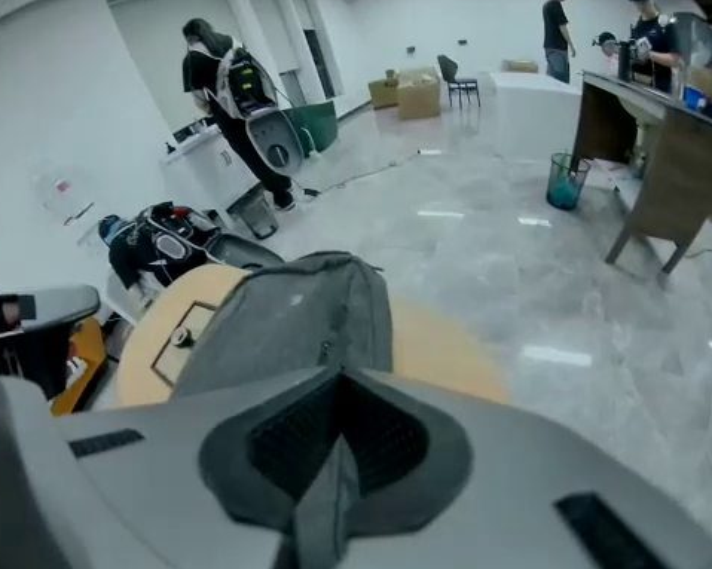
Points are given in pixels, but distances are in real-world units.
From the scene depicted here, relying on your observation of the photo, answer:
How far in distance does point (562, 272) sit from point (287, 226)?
4.951 ft

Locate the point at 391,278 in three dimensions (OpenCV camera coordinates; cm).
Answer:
(15.1, -2.4, 94.2)

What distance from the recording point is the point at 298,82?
2525mm

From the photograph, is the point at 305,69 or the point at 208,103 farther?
the point at 305,69

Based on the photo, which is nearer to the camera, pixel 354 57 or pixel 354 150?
pixel 354 150

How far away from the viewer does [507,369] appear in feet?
1.964

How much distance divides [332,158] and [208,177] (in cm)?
119.4

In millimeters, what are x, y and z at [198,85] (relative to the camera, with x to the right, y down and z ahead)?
(-868, -1060, 784)

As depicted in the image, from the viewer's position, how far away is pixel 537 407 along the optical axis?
50.3 centimetres

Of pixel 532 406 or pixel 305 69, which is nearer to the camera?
pixel 532 406

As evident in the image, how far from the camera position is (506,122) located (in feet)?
3.653

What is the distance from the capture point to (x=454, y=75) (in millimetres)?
1954

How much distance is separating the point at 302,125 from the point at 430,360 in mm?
2458

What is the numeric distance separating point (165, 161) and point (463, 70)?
187.42 inches

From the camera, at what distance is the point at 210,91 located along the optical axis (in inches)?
32.81

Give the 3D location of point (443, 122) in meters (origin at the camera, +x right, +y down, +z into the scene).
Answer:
(1.004, -1.802, 2.051)

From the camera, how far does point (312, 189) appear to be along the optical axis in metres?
1.662

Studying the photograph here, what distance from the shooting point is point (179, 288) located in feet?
1.871

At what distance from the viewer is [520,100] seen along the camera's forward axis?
959 millimetres

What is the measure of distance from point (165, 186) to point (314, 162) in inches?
56.71

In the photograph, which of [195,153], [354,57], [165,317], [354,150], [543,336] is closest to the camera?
[165,317]

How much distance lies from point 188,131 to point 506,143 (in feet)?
8.804

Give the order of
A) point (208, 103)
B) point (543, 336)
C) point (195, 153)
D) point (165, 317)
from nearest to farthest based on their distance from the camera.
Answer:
point (165, 317)
point (543, 336)
point (208, 103)
point (195, 153)
